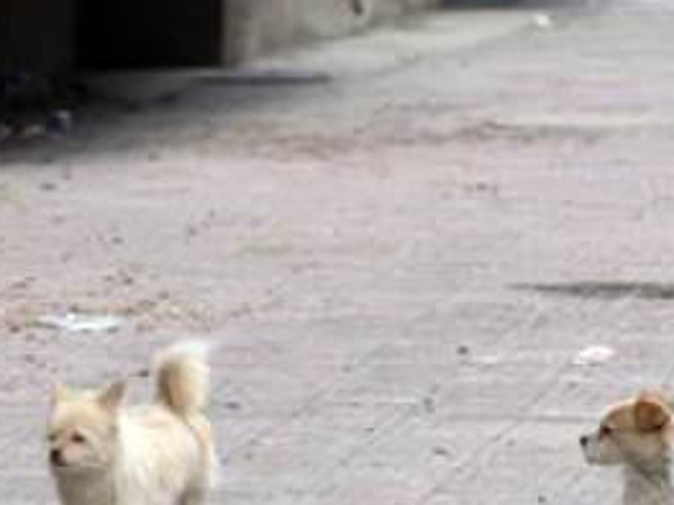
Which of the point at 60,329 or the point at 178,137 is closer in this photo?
the point at 60,329

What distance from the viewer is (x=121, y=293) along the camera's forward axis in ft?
58.0

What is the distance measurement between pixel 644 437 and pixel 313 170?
12422 mm

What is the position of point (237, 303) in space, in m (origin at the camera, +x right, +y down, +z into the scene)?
(-0.45, 0.23, 17.31)

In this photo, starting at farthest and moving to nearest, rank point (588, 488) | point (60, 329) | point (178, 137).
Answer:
point (178, 137) → point (60, 329) → point (588, 488)

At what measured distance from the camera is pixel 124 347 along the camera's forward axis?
1598 cm

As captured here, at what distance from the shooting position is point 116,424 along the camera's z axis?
35.3ft

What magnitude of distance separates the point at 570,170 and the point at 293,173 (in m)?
1.66

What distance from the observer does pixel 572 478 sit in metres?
12.8

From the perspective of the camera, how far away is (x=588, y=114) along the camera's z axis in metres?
26.6

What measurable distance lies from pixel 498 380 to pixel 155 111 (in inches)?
500

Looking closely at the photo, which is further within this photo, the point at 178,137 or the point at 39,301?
the point at 178,137

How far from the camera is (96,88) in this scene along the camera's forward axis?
2928 centimetres

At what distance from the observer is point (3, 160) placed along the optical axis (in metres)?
24.1

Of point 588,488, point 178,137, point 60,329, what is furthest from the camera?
point 178,137

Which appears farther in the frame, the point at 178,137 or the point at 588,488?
the point at 178,137

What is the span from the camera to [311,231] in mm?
20012

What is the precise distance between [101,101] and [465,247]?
942 cm

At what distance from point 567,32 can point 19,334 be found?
19394 millimetres

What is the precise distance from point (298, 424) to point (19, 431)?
1.03m

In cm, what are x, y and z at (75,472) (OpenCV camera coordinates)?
(-73, 62, 1069)

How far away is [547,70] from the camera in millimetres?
30577

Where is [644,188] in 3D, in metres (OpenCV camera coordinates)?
(1.76, -0.37, 21.92)
